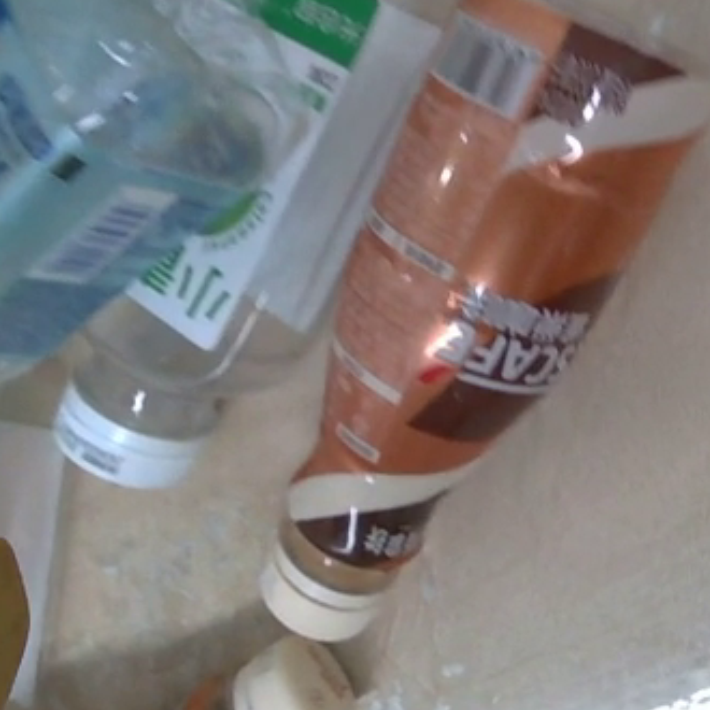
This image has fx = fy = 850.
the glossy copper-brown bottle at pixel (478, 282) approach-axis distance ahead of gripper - 8 centimetres.
